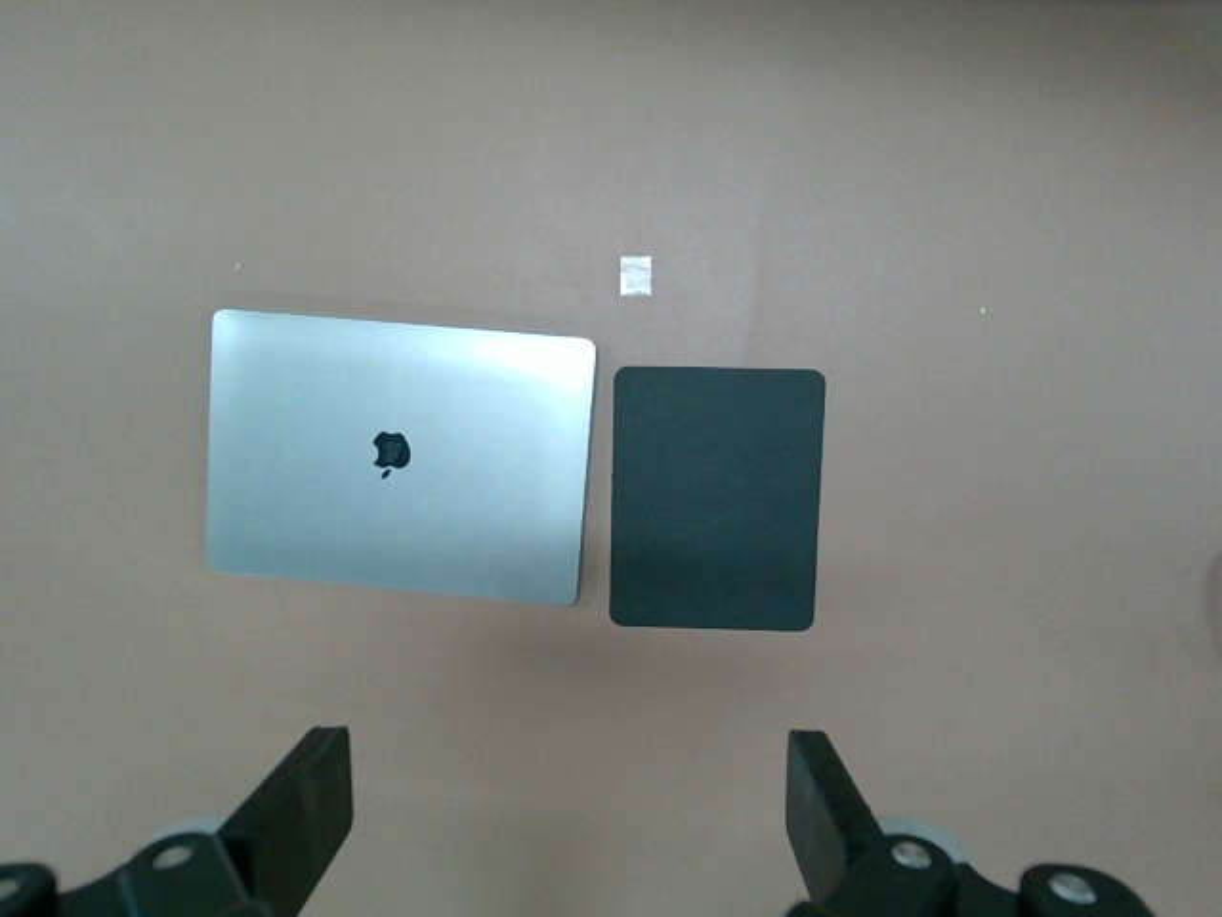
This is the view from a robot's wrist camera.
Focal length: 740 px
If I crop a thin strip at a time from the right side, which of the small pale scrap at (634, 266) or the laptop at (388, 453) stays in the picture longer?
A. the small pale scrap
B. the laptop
B. the laptop
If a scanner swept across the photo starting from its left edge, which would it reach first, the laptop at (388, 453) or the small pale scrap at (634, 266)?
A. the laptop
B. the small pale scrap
A. the laptop
